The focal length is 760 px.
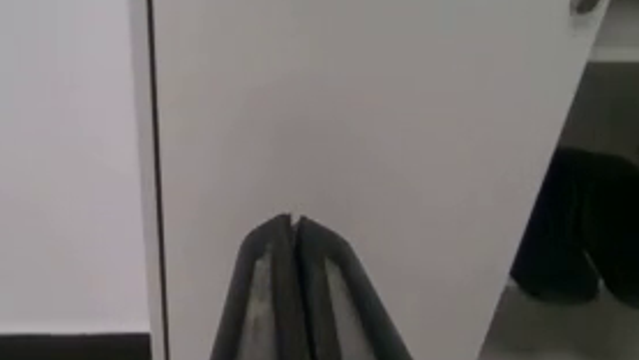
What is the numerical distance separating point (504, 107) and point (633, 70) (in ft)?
1.445

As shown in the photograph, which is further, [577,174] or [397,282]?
[577,174]

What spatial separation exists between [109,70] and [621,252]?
1.769 feet

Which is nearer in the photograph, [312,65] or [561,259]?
[312,65]

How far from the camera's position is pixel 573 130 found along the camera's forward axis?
0.913 m

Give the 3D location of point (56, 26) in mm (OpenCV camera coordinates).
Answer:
(-262, -152, 751)

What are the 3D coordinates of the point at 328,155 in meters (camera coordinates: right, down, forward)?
(0.005, -0.015, 0.514)

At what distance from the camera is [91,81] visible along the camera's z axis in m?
0.789

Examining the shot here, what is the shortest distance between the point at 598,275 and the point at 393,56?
0.380 meters

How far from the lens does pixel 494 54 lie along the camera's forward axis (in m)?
0.493

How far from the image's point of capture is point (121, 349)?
100.8cm

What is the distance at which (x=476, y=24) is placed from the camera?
0.478 meters

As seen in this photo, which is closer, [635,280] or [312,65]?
[312,65]

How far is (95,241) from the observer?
90.6cm

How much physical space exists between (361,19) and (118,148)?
0.451 metres

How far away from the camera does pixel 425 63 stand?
1.601 ft

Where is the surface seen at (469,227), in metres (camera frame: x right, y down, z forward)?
(0.109, 0.036, 0.575)

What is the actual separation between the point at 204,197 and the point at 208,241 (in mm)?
39

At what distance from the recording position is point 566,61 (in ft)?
1.654

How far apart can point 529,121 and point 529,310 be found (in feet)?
1.803

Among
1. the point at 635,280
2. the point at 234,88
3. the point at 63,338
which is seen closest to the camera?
the point at 234,88

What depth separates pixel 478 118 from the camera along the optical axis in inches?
20.41

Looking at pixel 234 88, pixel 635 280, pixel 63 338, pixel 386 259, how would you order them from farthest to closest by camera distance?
pixel 63 338
pixel 635 280
pixel 386 259
pixel 234 88
